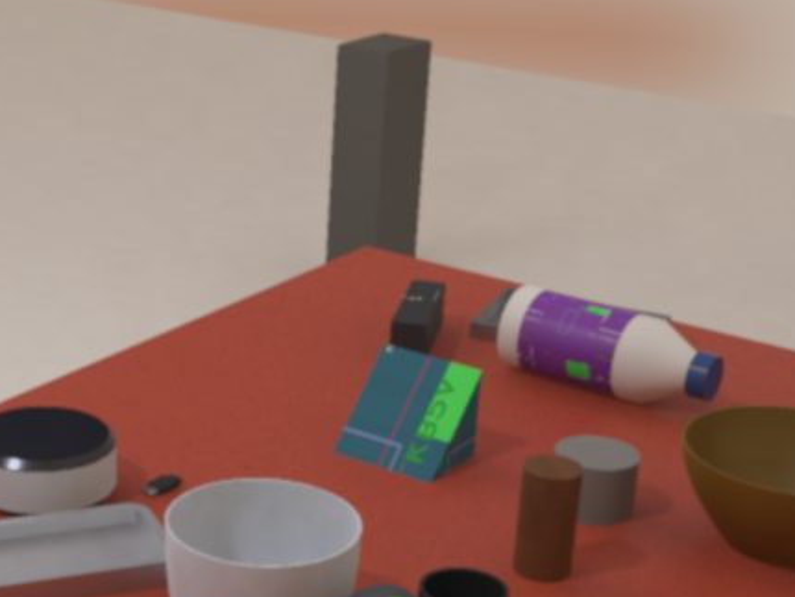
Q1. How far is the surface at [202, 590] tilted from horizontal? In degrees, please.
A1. 86 degrees

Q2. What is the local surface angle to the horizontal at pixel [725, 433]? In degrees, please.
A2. 71 degrees

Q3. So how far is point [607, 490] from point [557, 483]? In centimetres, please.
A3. 8.9 cm

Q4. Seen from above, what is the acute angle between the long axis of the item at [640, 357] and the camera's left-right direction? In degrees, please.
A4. 34 degrees

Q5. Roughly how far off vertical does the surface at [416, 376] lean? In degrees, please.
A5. 43 degrees

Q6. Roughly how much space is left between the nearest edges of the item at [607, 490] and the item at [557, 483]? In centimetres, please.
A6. 4.8 cm

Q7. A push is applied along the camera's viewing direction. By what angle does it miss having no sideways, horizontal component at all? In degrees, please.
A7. 71 degrees

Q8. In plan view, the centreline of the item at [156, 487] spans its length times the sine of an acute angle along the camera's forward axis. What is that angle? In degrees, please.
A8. 55 degrees

